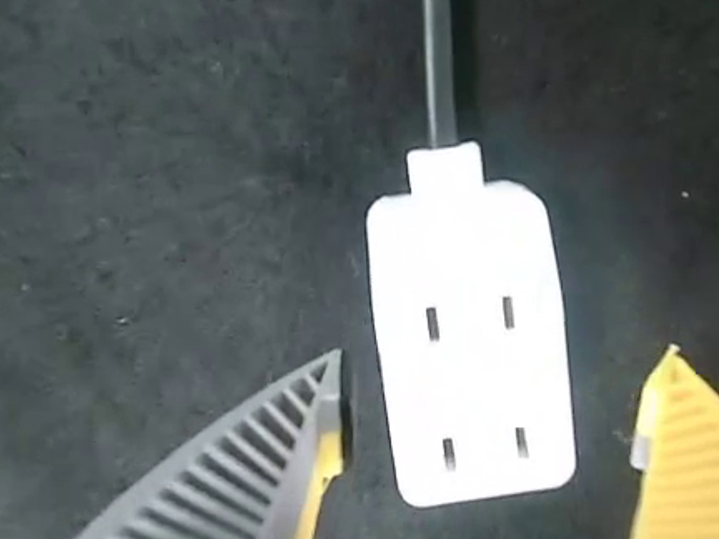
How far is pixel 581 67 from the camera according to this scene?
0.123 m

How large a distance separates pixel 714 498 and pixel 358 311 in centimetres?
6.9

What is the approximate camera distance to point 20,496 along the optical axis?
16.3 cm

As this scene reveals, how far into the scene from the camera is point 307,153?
0.434ft

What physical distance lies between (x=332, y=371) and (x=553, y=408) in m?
0.037

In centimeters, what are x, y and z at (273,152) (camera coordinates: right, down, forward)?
(-1.5, -2.1, 13.2)

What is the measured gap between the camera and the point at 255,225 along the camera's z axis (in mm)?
137

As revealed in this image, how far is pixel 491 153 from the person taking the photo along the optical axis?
130mm

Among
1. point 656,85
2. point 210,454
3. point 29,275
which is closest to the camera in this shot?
point 210,454

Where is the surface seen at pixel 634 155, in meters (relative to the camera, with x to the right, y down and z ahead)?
(0.047, -0.019, 0.128)

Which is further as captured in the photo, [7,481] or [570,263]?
[7,481]

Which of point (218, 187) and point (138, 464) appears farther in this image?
point (138, 464)

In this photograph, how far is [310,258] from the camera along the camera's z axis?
0.456 feet

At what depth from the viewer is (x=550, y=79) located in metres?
0.124

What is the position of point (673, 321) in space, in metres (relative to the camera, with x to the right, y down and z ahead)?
(0.058, 0.010, 0.138)

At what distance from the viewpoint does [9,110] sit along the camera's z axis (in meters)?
0.134

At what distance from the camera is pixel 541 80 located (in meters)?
0.125

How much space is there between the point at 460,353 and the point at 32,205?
8.1 centimetres

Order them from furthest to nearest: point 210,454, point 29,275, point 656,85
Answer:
point 29,275 → point 656,85 → point 210,454

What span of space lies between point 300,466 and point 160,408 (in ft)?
0.186

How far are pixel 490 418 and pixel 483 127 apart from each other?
4.9 centimetres

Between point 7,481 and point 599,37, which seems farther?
point 7,481
